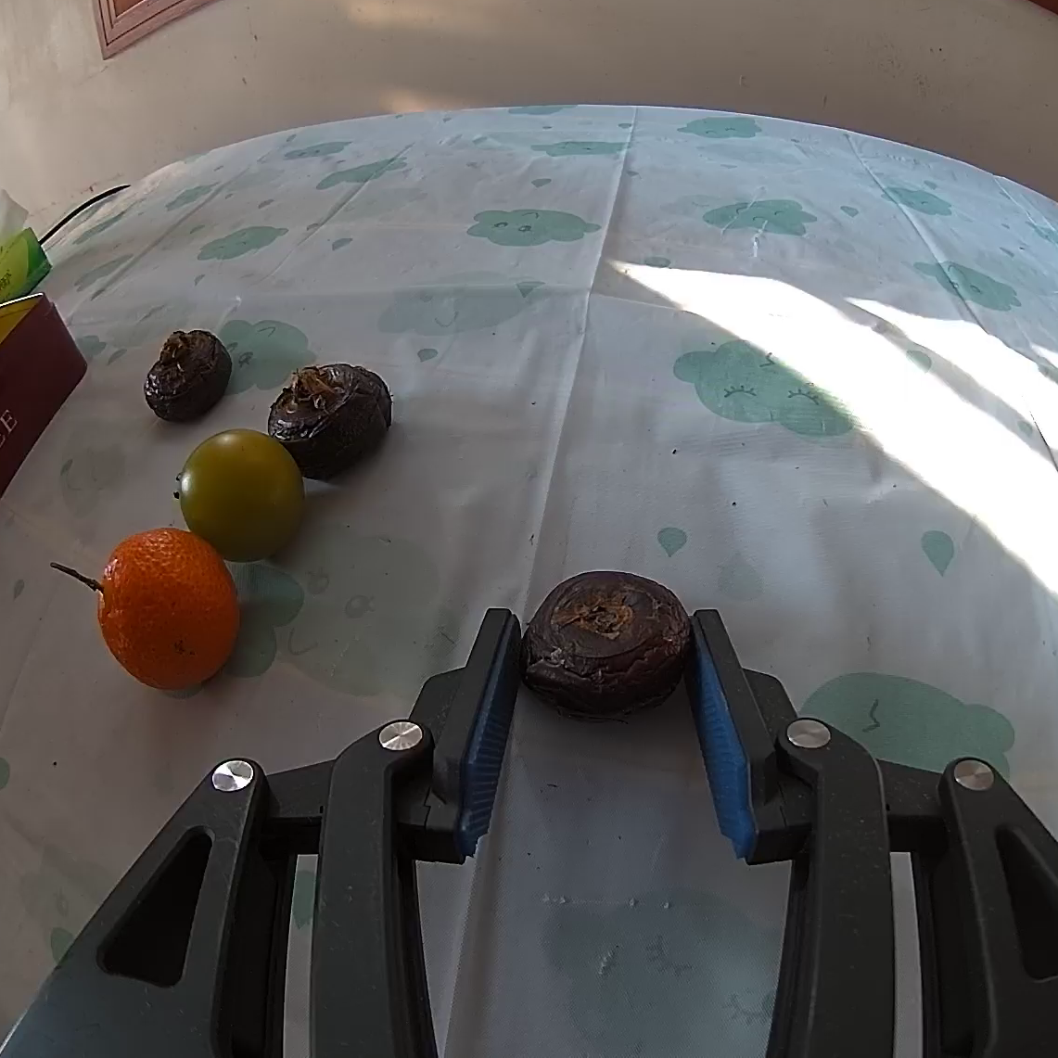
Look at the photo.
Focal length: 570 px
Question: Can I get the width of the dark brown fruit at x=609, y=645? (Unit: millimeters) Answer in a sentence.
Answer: The estimated width of the dark brown fruit at x=609, y=645 is 33 mm.

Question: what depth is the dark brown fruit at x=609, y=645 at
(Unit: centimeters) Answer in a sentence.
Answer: The dark brown fruit at x=609, y=645 is at a depth of 10 cm.

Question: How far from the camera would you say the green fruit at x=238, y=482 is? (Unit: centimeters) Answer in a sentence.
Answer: Relative to the camera, the green fruit at x=238, y=482 sits at a depth of 12 cm.

